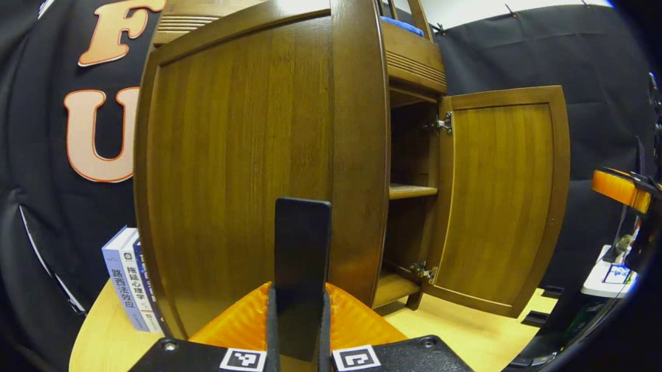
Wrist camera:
- Can you tell how far the spot at pixel (282, 145) is from the camera, in m? Tell me briefly.
- Roughly 0.172 m.
- How far from the camera would you say the spot at pixel (246, 81) is, in m? Tell me briefly.
- About 0.178 m.
- depth from camera for the spot at pixel (137, 4)
(Unit: m) Tell me briefly.
- Around 0.401 m.
- Give an estimate of the distance between the spot at pixel (282, 145) and the spot at pixel (382, 336). (Unit: m) Tell me briefly.
- 0.148 m
